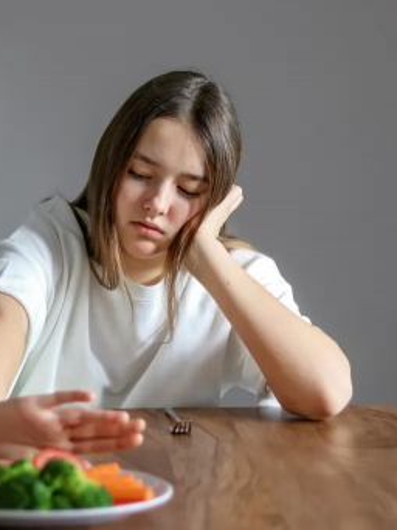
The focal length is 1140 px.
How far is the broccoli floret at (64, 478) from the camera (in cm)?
104.5
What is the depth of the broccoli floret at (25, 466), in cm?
105.1
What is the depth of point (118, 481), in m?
1.104
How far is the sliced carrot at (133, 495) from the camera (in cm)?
109.6
